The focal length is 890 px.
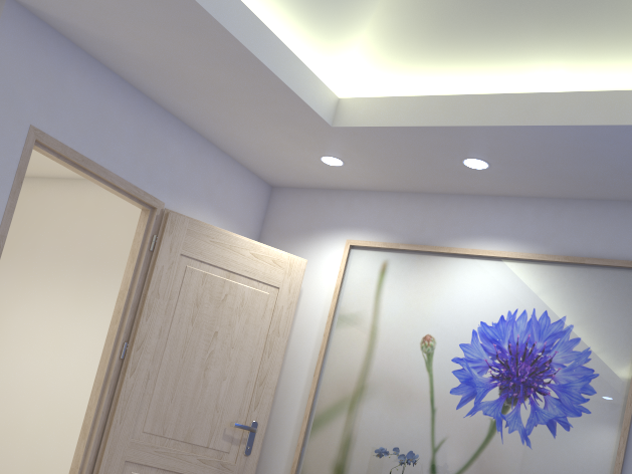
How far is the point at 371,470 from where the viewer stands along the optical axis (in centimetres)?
454

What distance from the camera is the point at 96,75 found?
4.25m

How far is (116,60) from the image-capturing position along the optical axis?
421 cm

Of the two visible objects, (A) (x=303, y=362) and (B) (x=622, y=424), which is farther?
(A) (x=303, y=362)

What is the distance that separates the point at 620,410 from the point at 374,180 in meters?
1.78

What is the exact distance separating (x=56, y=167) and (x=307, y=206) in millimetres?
2009

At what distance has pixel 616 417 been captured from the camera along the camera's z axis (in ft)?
13.3

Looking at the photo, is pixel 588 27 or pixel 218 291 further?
pixel 218 291

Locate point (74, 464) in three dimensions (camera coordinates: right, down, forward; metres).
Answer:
(-1.21, 1.13, 4.32)

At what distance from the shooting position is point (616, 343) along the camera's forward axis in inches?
164

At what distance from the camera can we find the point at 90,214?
6.23 metres

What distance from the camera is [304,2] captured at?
3988 mm

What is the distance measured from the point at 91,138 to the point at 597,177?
2.36 metres

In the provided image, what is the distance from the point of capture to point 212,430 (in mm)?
4627

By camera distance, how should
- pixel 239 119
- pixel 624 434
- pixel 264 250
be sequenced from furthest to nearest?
pixel 264 250 → pixel 239 119 → pixel 624 434

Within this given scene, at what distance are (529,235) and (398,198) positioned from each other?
0.80m

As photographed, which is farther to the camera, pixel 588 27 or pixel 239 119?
pixel 239 119

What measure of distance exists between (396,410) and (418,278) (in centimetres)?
72

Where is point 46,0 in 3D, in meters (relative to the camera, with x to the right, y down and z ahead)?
(-1.12, -0.97, 3.78)

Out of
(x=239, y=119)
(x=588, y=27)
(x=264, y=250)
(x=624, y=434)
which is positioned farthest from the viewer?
(x=264, y=250)

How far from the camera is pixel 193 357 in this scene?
4624 mm

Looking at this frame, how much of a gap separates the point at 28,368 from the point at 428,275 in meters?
2.97

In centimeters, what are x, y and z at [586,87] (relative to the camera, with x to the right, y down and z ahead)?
(114, -62, 390)
